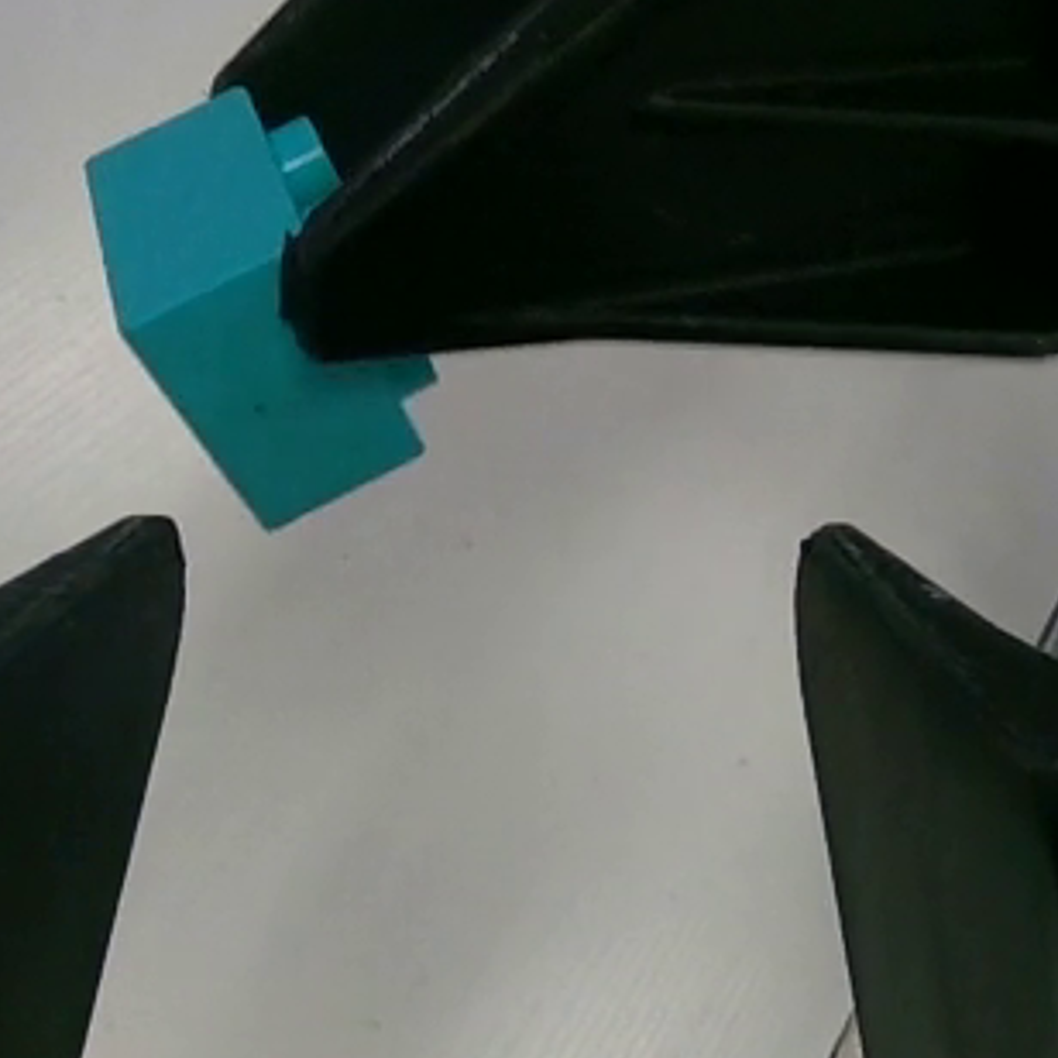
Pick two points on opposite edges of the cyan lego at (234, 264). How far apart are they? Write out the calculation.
Actual size ≈ 4.2 cm
Edges: (164, 125), (349, 493)
Apparent size = sqrt((349 - 164)^2 + (493 - 125)^2) = 412 px
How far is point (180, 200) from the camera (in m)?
0.127
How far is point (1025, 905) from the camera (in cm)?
7.9
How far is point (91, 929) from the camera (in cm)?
12.1
